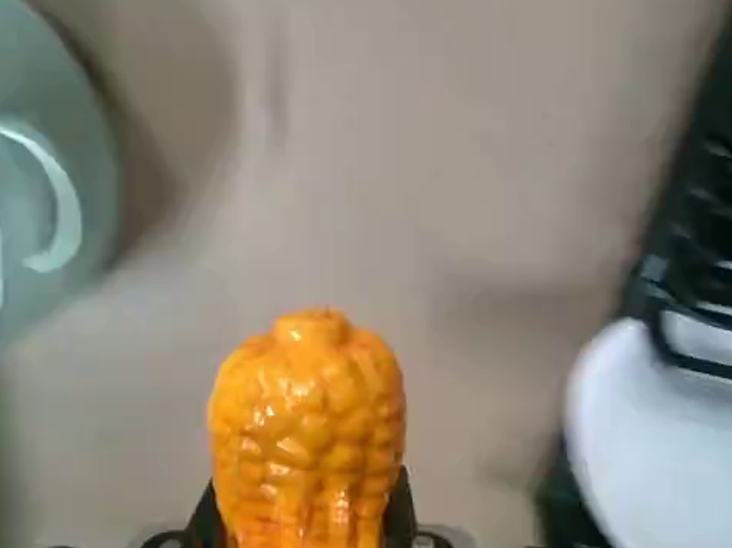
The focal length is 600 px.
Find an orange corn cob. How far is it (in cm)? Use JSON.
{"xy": [308, 402], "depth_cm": 10.9}
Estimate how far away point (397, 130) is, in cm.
36.2
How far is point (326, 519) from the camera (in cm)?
11.5
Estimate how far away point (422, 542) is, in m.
0.11
